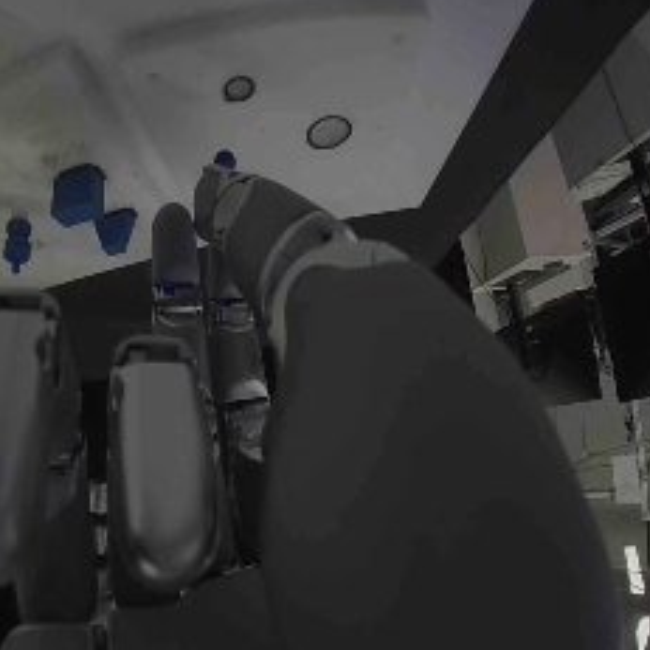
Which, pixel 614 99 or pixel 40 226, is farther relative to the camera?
pixel 614 99

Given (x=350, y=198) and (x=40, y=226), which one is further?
(x=350, y=198)

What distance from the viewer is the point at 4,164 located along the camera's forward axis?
5.03 inches

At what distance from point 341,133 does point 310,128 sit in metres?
0.02

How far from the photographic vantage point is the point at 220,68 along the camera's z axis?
0.410 feet

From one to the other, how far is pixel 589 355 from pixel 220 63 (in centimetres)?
176.2

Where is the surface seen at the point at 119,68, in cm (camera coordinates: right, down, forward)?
(-7.3, -7.5, 11.2)

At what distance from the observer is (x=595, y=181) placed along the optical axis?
896 mm

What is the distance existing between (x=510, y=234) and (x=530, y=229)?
0.271ft

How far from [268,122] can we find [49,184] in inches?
4.34

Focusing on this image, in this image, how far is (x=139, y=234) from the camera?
0.22 m

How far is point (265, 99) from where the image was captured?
14.6cm

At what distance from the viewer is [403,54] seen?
0.458ft

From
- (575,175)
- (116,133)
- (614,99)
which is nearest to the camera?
(116,133)

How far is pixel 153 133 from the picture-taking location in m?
0.14

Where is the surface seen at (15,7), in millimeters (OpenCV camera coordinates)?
(-93, -80, 76)

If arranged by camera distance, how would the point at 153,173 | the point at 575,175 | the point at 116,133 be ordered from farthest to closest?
the point at 575,175
the point at 153,173
the point at 116,133

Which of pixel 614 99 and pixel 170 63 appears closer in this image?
pixel 170 63

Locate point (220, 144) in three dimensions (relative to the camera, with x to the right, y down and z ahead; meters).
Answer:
(-0.048, -0.068, 0.165)

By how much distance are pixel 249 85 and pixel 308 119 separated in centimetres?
3.5

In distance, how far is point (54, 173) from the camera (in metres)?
0.14

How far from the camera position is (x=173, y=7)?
3.96 inches

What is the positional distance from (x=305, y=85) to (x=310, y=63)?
1.1cm
